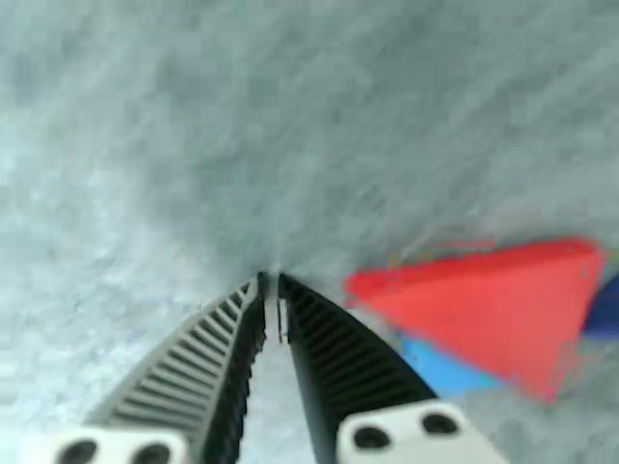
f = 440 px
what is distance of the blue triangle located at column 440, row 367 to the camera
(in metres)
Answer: Approximately 0.143 metres.
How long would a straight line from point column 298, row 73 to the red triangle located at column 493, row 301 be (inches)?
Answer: Approximately 3.2 inches.
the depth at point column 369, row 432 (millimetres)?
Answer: Approximately 73 millimetres.
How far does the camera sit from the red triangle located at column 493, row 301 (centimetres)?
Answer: Approximately 12.2 centimetres.
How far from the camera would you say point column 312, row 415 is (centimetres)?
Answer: Approximately 8.6 centimetres.
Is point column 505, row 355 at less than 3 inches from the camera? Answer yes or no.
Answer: No.
